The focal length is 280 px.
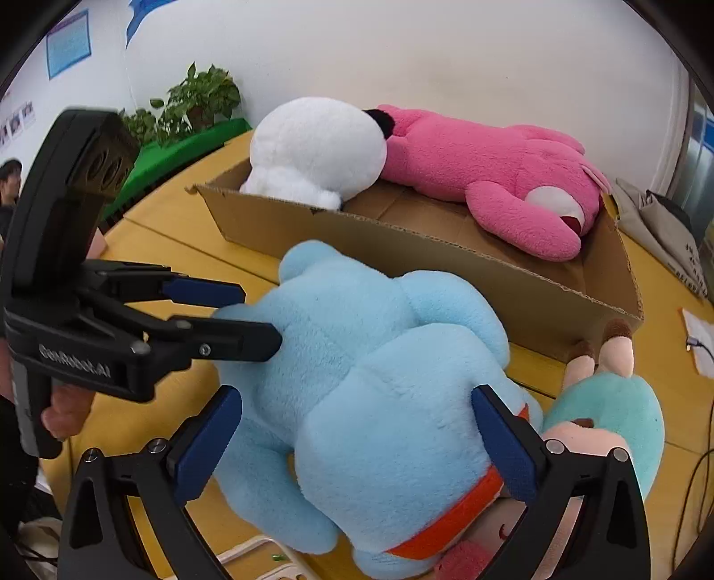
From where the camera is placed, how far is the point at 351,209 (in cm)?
33.2

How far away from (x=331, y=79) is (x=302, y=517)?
111.1 cm

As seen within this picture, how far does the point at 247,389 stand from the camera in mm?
133

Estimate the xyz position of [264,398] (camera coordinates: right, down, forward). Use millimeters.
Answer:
(-45, 46, 127)

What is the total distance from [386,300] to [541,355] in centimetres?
16.4

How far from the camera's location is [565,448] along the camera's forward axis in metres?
0.057

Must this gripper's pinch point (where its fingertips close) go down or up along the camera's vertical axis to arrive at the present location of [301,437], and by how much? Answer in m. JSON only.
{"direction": "down", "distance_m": 0.023}

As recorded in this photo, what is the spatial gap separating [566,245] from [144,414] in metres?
0.435

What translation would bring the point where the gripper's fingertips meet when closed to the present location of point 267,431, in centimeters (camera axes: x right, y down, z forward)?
(-4.8, 3.0, 0.2)

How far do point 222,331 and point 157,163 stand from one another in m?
1.117

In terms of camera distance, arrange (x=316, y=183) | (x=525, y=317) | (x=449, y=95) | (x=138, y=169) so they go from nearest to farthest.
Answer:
(x=525, y=317)
(x=316, y=183)
(x=449, y=95)
(x=138, y=169)

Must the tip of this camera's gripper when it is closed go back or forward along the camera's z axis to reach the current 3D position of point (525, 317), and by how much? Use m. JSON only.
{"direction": "forward", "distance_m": 0.050}

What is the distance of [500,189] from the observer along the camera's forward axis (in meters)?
0.251

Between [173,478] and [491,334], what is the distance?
15.9 cm

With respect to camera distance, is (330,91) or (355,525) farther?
(330,91)

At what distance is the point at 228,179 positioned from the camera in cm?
27.8

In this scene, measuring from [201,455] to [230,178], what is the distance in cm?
30.9

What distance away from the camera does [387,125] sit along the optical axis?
28.3 cm

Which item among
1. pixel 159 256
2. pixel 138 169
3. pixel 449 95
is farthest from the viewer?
pixel 138 169

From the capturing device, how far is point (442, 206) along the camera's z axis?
328 mm

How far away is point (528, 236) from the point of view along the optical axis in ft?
0.757

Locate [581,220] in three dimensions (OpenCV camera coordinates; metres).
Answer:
(0.253, -0.097, 0.213)

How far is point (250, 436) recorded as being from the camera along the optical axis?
12.8 cm

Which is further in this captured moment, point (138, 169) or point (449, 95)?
point (138, 169)

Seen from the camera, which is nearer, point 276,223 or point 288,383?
point 288,383

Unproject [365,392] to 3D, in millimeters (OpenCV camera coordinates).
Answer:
(5, 37, 113)

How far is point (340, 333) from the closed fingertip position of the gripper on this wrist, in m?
0.026
